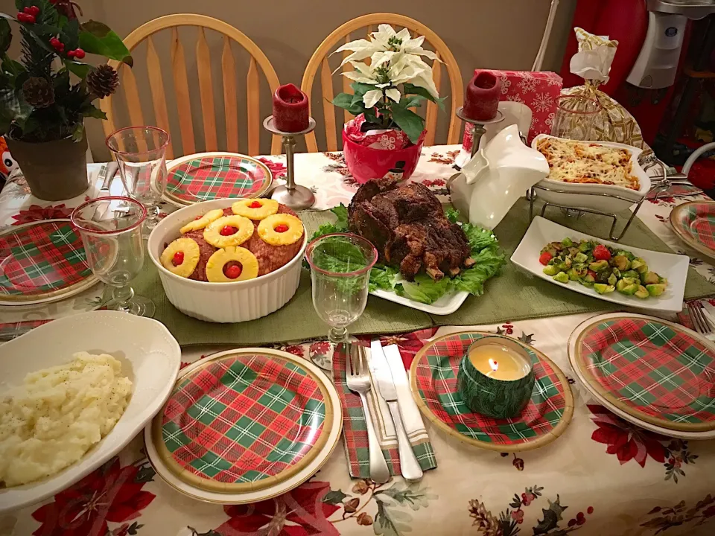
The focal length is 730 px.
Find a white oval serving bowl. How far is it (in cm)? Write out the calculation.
Location: (222, 293)
Edges: (147, 244), (283, 305)
Apparent size = sqrt((283 - 147)^2 + (305 - 244)^2) = 149 px
Real size: about 22.5 cm
Depth = focal length * real size / apparent size = 730 * 22.5 / 149 = 110.2 cm
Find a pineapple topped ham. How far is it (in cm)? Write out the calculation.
Location: (235, 242)
Edges: (161, 261), (302, 225)
Apparent size = sqrt((302 - 161)^2 + (261 - 225)^2) = 146 px
Real size: about 22.4 cm
Depth = focal length * real size / apparent size = 730 * 22.4 / 146 = 112.0 cm
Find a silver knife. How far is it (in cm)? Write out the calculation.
Location: (394, 410)
Edges: (373, 342), (415, 479)
Apparent size = sqrt((415 - 373)^2 + (479 - 342)^2) = 143 px
Real size: about 19.1 cm
Depth = focal length * real size / apparent size = 730 * 19.1 / 143 = 97.5 cm
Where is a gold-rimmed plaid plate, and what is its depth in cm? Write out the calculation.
Location: (245, 426)
Edges: (150, 455), (337, 399)
Apparent size = sqrt((337 - 150)^2 + (455 - 399)^2) = 195 px
Real size: about 25.2 cm
Depth = focal length * real size / apparent size = 730 * 25.2 / 195 = 94.3 cm
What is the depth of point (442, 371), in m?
1.03
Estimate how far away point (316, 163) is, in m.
1.61
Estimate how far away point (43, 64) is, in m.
1.24
